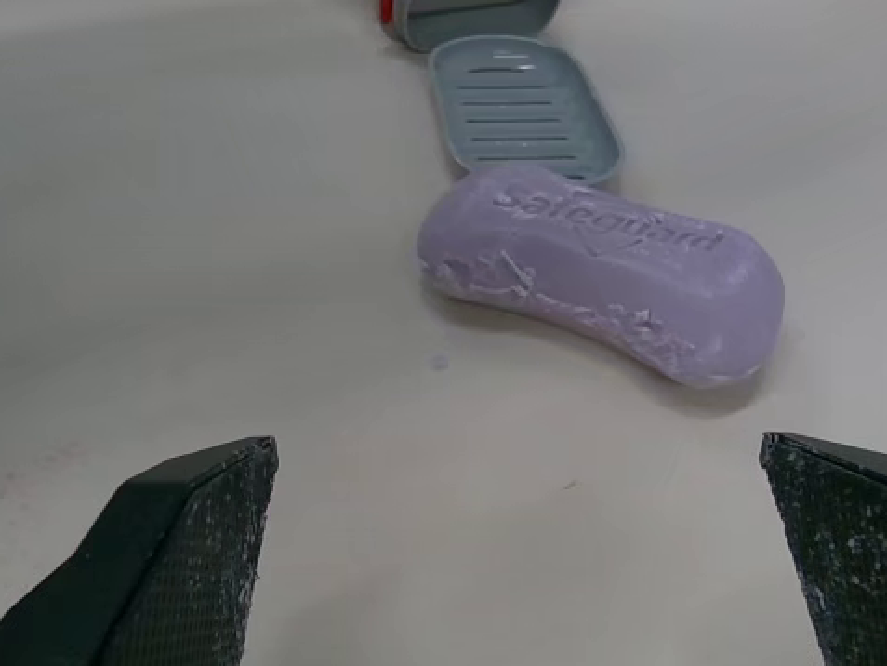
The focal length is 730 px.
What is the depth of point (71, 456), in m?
0.148
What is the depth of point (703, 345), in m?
0.156
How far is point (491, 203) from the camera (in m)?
0.169
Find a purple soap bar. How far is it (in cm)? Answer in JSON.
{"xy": [683, 293], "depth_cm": 15.5}
